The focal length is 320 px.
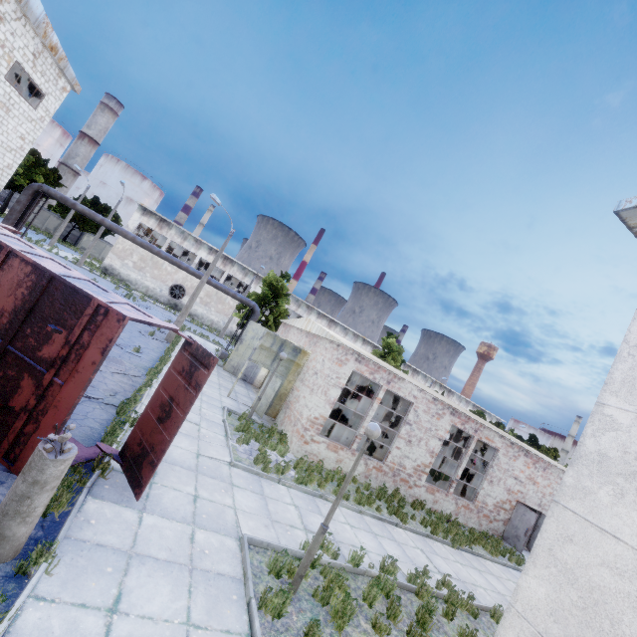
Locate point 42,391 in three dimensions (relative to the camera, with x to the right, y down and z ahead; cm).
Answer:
(-469, 124, 541)

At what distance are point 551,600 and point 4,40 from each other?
24645 mm

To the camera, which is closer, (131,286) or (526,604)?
(526,604)

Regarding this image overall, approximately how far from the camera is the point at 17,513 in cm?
392

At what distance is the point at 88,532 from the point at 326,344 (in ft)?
37.9

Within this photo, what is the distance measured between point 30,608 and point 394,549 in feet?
30.0

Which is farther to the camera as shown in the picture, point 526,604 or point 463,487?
point 463,487

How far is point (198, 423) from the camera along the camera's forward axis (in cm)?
1109

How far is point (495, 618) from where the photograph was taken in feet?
28.9

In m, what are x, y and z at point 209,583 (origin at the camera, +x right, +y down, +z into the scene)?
(-1.79, 4.35, 5.23)

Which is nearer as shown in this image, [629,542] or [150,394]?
[629,542]

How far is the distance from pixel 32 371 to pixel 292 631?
20.3 ft

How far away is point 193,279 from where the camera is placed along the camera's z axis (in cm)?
4272

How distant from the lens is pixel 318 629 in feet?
17.0

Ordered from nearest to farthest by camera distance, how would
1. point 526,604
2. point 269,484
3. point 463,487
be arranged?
1. point 526,604
2. point 269,484
3. point 463,487

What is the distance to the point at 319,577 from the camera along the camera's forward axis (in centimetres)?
678

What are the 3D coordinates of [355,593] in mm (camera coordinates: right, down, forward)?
(807, 5954, 6891)

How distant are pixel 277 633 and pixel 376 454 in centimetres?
1451

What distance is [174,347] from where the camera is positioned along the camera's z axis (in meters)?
19.2

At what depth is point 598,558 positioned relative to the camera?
3.41 meters

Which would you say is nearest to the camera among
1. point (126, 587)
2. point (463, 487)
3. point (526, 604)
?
point (526, 604)

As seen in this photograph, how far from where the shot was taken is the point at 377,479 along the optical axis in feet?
48.0

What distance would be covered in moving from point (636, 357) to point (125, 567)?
7615mm
